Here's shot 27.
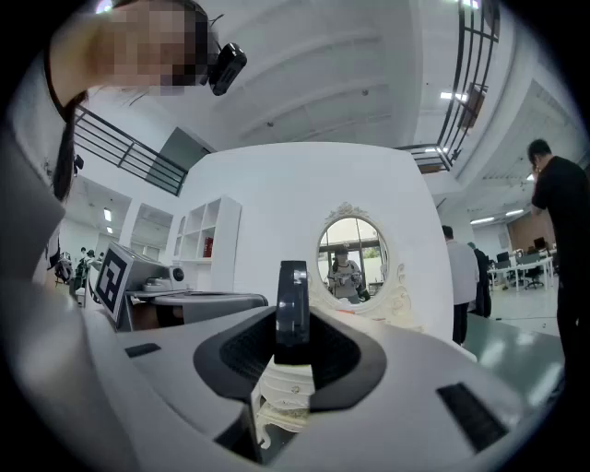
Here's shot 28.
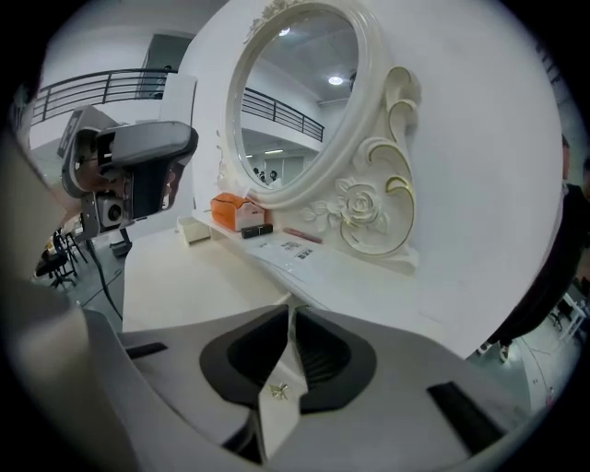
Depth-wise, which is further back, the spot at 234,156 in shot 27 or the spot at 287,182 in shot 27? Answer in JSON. {"estimate": "spot at 234,156 in shot 27"}
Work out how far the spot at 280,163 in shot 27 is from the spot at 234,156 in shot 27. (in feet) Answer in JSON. {"estimate_ft": 3.2}
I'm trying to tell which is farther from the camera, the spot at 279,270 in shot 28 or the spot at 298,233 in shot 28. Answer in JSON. {"estimate": "spot at 298,233 in shot 28"}
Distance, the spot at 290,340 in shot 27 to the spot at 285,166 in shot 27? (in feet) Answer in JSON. {"estimate_ft": 4.6}
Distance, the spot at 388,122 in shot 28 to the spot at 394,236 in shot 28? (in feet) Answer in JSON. {"estimate_ft": 0.5}
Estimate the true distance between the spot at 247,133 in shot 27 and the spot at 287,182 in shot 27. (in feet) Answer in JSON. {"estimate_ft": 10.9}
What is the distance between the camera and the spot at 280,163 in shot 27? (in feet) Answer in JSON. {"estimate_ft": 4.3}
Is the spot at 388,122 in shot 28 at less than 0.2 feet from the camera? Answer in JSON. {"estimate": false}
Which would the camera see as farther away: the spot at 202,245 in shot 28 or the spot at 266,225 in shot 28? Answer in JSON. {"estimate": "spot at 202,245 in shot 28"}
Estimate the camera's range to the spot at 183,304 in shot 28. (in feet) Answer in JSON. {"estimate_ft": 0.7}
